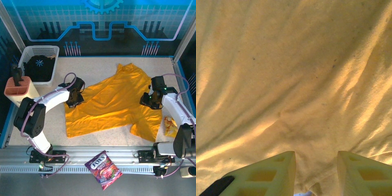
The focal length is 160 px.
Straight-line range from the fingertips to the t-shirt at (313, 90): 10.3cm.
